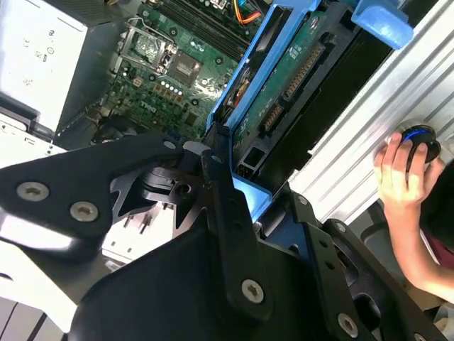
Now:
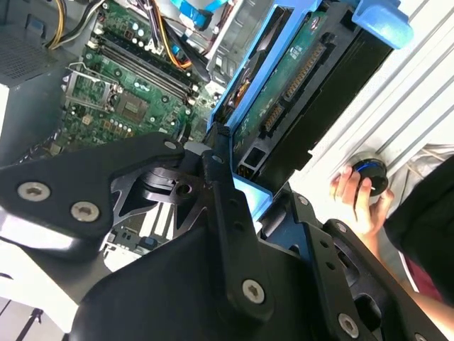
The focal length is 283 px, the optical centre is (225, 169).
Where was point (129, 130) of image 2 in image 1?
[180, 93]
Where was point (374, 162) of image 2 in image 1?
[424, 128]
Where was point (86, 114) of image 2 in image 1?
[137, 76]
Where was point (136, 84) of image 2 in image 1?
[192, 43]
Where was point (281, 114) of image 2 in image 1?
moved
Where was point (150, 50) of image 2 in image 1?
[210, 5]
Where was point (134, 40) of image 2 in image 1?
out of view
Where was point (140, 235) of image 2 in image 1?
hidden
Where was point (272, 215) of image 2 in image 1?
moved
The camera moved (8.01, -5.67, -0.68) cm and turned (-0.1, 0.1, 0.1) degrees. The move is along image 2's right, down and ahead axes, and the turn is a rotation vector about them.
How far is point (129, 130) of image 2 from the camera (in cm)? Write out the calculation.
Same point in image 1: (180, 93)
Lens distortion: small
Corrected for the turn = (180, 93) rotated by (0.1, -0.1, -0.1) degrees = (179, 93)
Disparity in x = 179 − 129 = 50 px
Pixels from centre = 179 − 225 = -46 px
Depth = (focal length × move right − pixels from centre × move ahead) ÷ disparity = (283 × 8.01 − (-46) × (-0.68)) ÷ 50 = (2266.83 − 31.28) ÷ 50 = 2235.55 ÷ 50 = 44.7 cm
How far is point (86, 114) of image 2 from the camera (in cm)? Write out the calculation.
Same point in image 1: (137, 76)
Lens distortion: small
Corrected for the turn = (137, 76) rotated by (0.1, -0.1, -0.1) degrees = (136, 76)
Disparity in x = 136 − 86 = 50 px
Pixels from centre = 136 − 225 = -89 px
Depth = (focal length × move right − pixels from centre × move ahead) ÷ disparity = (283 × 8.01 − (-89) × (-0.68)) ÷ 50 = (2266.83 − 60.52) ÷ 50 = 2206.31 ÷ 50 = 44.1 cm
